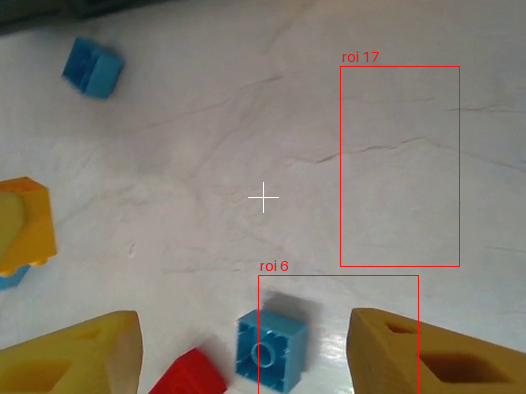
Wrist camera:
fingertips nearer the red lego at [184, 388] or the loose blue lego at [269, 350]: the loose blue lego
